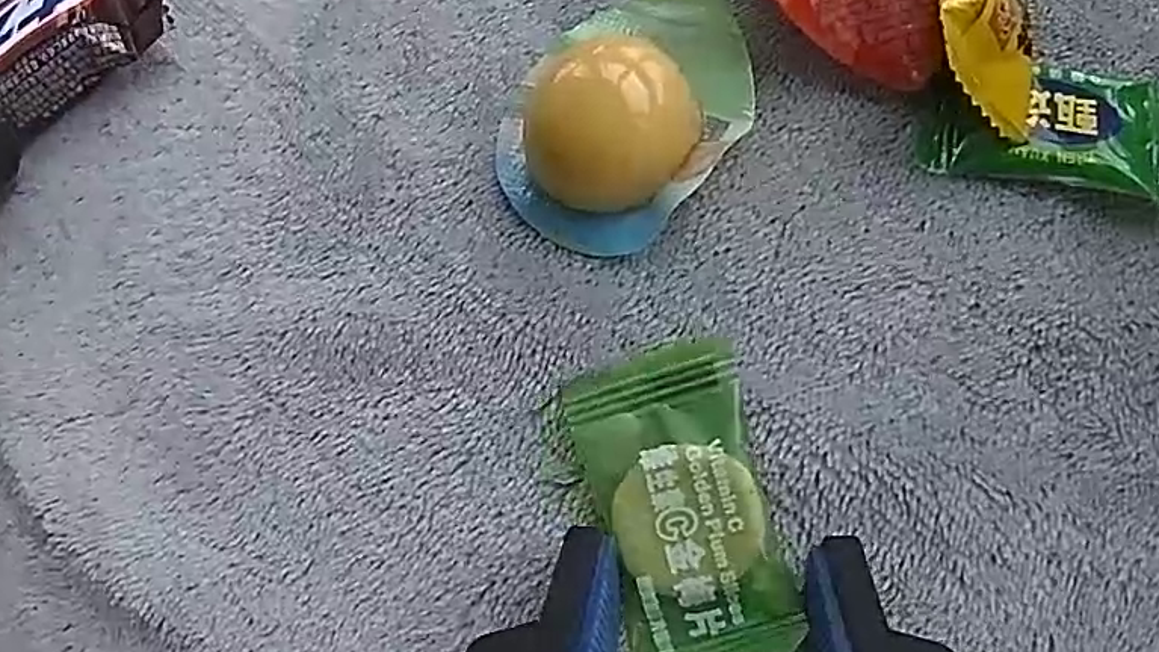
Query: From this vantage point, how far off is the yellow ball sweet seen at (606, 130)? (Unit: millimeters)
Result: 132 mm
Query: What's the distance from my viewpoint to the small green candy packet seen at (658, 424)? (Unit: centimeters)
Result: 12.8 cm
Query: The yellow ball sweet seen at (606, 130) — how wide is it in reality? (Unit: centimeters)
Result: 2.7 cm
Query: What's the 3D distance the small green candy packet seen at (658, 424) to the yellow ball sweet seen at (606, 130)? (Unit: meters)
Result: 0.042 m
